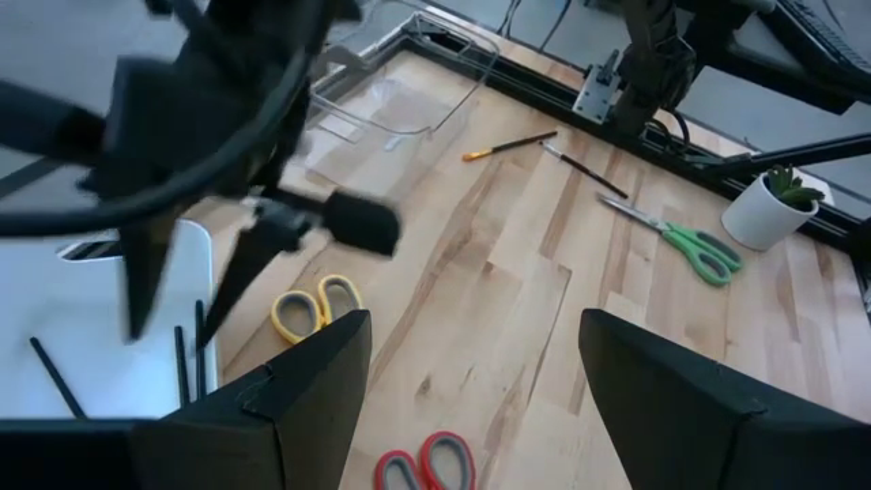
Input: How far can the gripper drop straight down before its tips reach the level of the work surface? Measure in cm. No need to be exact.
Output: 26 centimetres.
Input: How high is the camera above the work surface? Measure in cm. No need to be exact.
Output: 35 centimetres.
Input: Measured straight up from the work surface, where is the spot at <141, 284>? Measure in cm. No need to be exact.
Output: 15 centimetres.
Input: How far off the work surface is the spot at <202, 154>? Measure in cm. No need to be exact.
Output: 22 centimetres.
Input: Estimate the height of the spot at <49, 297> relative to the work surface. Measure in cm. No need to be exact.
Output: 2 centimetres.
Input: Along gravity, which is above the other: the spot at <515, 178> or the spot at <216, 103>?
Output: The spot at <216, 103>.
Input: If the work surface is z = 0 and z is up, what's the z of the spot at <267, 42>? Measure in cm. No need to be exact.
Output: 24 centimetres.
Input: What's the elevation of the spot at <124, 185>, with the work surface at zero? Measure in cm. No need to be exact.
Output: 19 centimetres.
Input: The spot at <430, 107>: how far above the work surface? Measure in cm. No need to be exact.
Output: 0 centimetres.
